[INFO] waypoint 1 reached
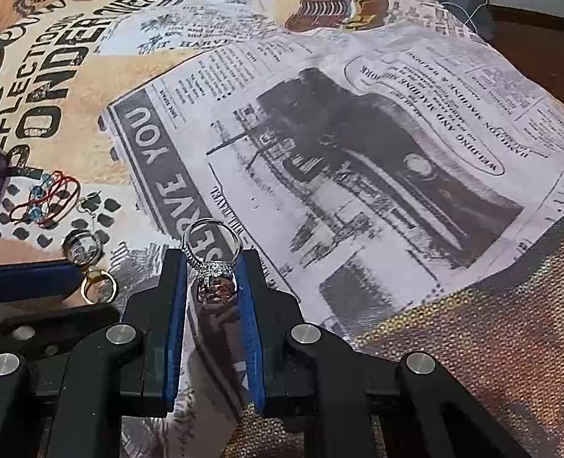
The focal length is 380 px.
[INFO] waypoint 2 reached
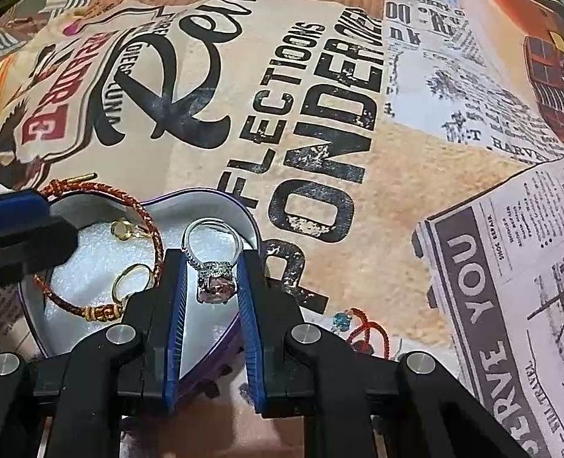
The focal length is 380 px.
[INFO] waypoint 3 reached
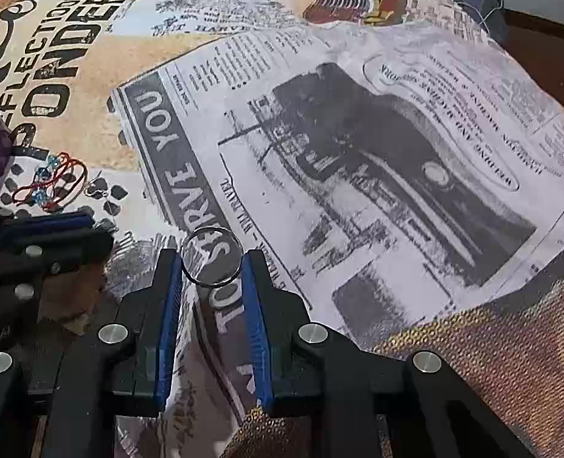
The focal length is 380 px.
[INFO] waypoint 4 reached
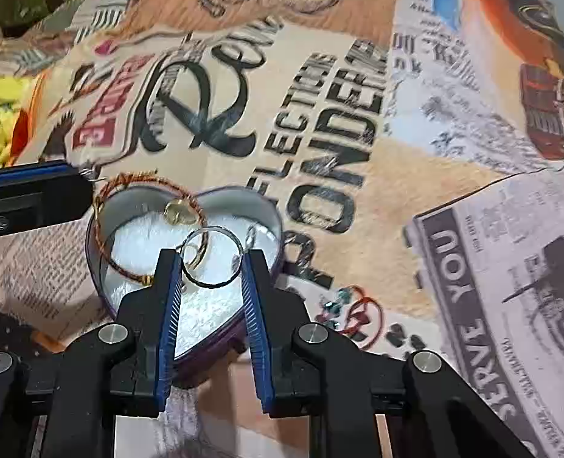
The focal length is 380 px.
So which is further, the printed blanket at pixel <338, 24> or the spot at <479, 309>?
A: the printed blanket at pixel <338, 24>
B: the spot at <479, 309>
A
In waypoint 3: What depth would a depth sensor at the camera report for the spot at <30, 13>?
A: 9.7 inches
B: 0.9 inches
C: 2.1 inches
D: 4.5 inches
A
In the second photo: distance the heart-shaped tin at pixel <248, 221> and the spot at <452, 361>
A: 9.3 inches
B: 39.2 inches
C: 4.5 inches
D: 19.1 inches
C
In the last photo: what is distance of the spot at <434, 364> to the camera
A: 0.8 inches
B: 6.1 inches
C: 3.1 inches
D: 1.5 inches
C
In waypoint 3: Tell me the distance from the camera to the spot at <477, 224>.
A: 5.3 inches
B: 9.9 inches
A
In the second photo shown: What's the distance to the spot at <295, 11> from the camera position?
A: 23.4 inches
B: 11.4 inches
B
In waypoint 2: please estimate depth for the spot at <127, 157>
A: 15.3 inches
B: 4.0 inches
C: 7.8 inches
C
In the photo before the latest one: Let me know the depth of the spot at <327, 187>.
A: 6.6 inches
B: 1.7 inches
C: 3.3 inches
A
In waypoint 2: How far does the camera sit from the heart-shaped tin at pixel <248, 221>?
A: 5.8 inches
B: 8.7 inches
A
